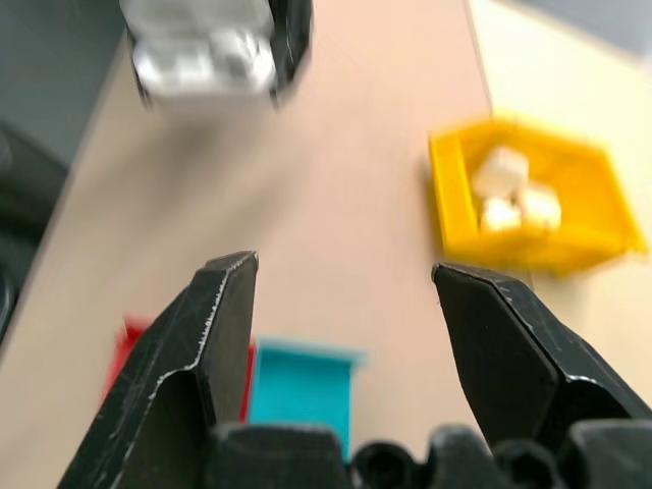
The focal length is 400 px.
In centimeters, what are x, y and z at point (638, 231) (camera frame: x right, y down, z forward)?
(26.5, -1.0, 33.1)

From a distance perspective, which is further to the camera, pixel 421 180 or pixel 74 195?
pixel 421 180

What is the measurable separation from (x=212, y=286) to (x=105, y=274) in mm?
205

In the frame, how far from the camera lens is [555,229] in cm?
29.1

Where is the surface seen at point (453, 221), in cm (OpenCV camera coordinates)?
(10.8, -1.8, 32.5)

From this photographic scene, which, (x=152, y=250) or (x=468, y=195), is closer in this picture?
(x=152, y=250)

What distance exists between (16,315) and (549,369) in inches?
10.18

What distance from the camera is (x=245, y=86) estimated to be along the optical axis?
0.469ft

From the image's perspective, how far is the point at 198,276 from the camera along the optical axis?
0.07 m

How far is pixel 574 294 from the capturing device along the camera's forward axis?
0.38 metres

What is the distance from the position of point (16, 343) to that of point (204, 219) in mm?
127

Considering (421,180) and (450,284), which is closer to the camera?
(450,284)

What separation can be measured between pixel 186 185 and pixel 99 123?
3.15 inches

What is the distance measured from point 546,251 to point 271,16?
26.7 cm

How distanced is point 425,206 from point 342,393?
0.648 feet

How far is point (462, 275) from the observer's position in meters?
0.09

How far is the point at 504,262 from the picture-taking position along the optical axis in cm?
32.6

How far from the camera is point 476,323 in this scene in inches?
3.18

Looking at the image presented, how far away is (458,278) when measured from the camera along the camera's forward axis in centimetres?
8.9

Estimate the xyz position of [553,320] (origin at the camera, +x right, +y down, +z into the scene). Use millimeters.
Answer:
(39, 13, 67)

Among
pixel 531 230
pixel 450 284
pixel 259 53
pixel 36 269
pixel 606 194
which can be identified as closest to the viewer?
pixel 450 284

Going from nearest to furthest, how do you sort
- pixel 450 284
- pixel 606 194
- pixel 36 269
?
1. pixel 450 284
2. pixel 36 269
3. pixel 606 194

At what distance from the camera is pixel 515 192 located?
1.192 feet
